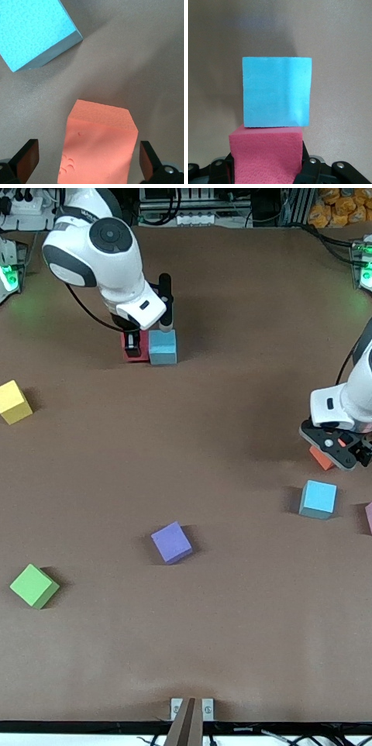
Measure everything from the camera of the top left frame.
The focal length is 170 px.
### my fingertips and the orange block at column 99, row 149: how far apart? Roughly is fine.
3 centimetres.

